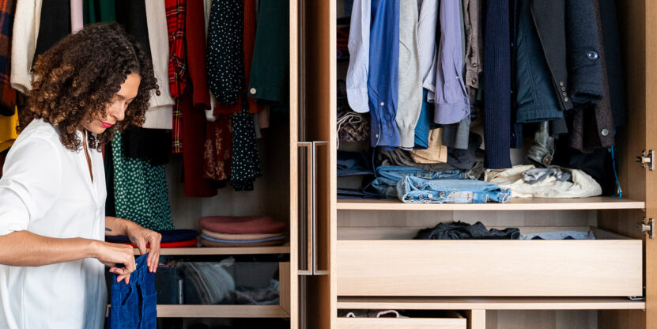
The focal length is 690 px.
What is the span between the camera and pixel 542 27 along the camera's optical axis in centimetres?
226

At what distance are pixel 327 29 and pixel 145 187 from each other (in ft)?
3.02

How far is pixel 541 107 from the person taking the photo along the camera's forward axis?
2283mm

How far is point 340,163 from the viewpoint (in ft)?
8.13

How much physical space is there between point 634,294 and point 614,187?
432 mm

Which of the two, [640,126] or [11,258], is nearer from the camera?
[11,258]

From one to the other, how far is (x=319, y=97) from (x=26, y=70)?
3.12ft

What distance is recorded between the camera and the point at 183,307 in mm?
2210

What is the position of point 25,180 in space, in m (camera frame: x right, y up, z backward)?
(-0.62, -0.03, -1.37)

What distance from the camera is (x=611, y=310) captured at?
2.63m

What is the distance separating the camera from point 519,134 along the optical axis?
94.6 inches

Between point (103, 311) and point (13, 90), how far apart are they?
91 cm

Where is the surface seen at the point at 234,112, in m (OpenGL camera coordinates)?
(-0.32, 0.17, -2.30)

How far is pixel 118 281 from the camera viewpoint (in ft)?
5.26

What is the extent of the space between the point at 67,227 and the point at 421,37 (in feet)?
4.32

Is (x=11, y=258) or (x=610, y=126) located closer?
(x=11, y=258)

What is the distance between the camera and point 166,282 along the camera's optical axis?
2.21 meters

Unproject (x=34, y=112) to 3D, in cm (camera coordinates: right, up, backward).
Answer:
(-66, 12, -151)

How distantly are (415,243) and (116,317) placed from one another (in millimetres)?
990

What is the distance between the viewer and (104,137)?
65.7 inches

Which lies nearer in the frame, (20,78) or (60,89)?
(60,89)
